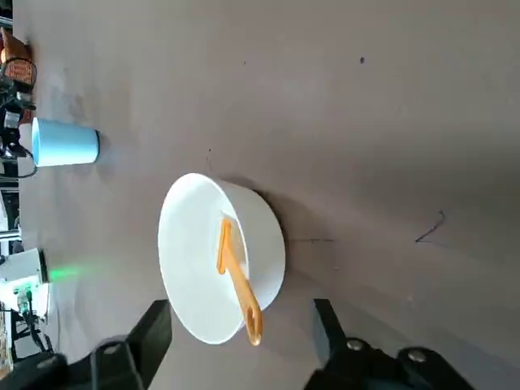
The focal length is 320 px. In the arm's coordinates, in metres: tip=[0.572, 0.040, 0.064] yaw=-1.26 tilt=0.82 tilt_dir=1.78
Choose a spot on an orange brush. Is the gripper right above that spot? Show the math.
Orange brush: at (239, 280)
Going straight down, the gripper lands at: (323, 278)
Gap right in the picture ≈ -0.029 m
Gap up in the picture ≈ 0.002 m
Picture right, in the arm's axes = (cos(yaw), sin(yaw)) = (cos(-1.26), sin(-1.26)) = (0.306, -0.952)
Picture up, in the arm's axes = (-sin(yaw), cos(yaw)) = (0.952, 0.306)
Move = gap right × picture right + gap up × picture up = -0.029 × (0.306, -0.952) + 0.002 × (0.952, 0.306) = (-0.007, 0.028) m
Goal = tip + move = (0.572, 0.040) + (-0.007, 0.028) = (0.565, 0.068) m
Length of the move = √((-0.007)² + 0.028²) = 0.029 m
Lined up (within 0.02 m)? 0.029 ≥ 0.02, so no
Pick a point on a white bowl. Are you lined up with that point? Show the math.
White bowl: at (195, 267)
Going straight down, the gripper lands at: (323, 278)
Gap right in the picture ≈ -0.119 m
Gap up in the picture ≈ -0.012 m (measured in the arm's xy plane; from this camera angle, the point appears above the landing spot)
Picture right, in the arm's axes = (cos(yaw), sin(yaw)) = (cos(-1.26), sin(-1.26)) = (0.306, -0.952)
Picture up, in the arm's axes = (-sin(yaw), cos(yaw)) = (0.952, 0.306)
Move = gap right × picture right + gap up × picture up = -0.119 × (0.306, -0.952) + (-0.012) × (0.952, 0.306) = (-0.048, 0.110) m
Goal = tip + move = (0.572, 0.040) + (-0.048, 0.110) = (0.524, 0.150) m
Length of the move = √((-0.048)² + 0.110²) = 0.120 m
Lined up (within 0.02 m)? 0.120 ≥ 0.02, so no
